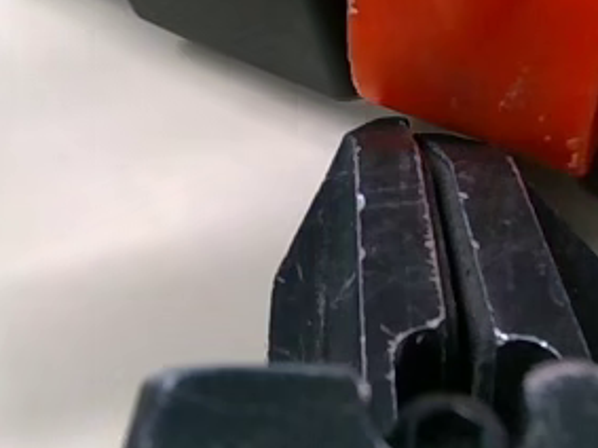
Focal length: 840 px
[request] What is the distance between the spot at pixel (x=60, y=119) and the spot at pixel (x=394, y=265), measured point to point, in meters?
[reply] 0.072 meters.
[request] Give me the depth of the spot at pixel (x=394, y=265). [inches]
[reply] 2.6 inches.
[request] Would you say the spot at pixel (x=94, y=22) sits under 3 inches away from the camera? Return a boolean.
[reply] False
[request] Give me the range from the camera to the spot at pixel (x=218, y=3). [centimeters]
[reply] 10.4 centimeters.
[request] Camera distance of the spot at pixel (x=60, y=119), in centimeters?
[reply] 12.2 centimeters.
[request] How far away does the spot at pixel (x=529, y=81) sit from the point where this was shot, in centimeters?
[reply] 8.0 centimeters.
